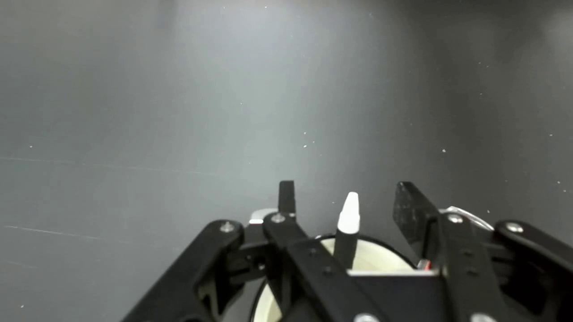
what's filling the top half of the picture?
it's a dark, flat surface with light scratches and small white specks.
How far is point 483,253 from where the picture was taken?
That's 96 mm.
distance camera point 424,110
It's about 300 mm away.
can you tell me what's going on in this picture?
a black robot gripper is reaching over a round, pale-lined container, with a white-tipped piece near the middle.
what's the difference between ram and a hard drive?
ram holds data temporarily while programs run, but a hard drive keeps it even when the power is off.
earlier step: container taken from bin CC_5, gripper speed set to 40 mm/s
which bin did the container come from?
bin CC_5
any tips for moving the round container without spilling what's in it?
grip it gently, keep it upright and lift it slowly.
